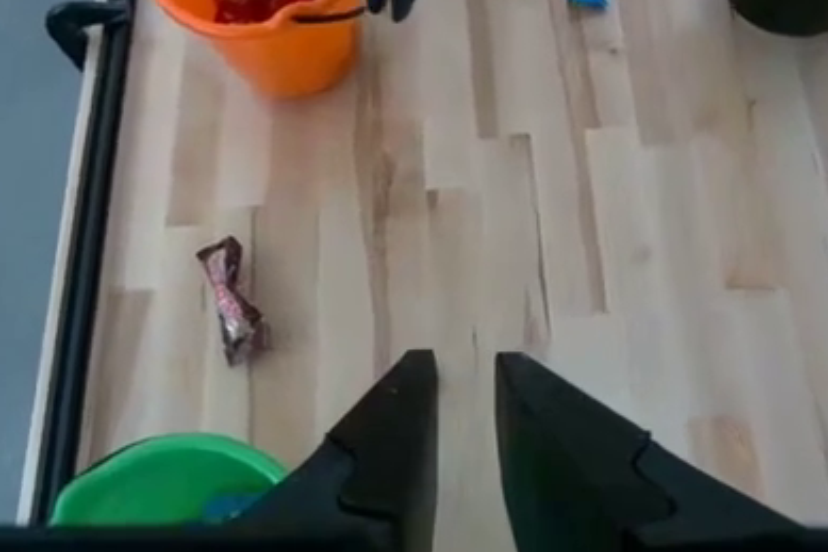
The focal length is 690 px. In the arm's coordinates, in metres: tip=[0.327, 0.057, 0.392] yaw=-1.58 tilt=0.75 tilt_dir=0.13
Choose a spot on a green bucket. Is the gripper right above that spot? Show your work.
Green bucket: pixel (154, 486)
Spot straight below the gripper: (495, 508)
Error right in the image ≈ -0.202 m
Error up in the image ≈ 0.008 m
Image right, in the arm's axes = (cos(yaw), sin(yaw)) = (cos(-1.58), sin(-1.58)) = (-0.009, -1.000)
Image up, in the arm's axes = (-sin(yaw), cos(yaw)) = (1.000, -0.009)
Move = error right * image right + error up * image up = -0.202 * (-0.009, -1.000) + 0.008 * (1.000, -0.009) = (0.010, 0.202) m
New position = tip + move = (0.327, 0.057) + (0.010, 0.202) = (0.337, 0.259) m
Length of the move = sqrt(0.010^2 + 0.202^2) = 0.202 m
Lined up (within 0.02 m)? 0.202 >= 0.02, so no
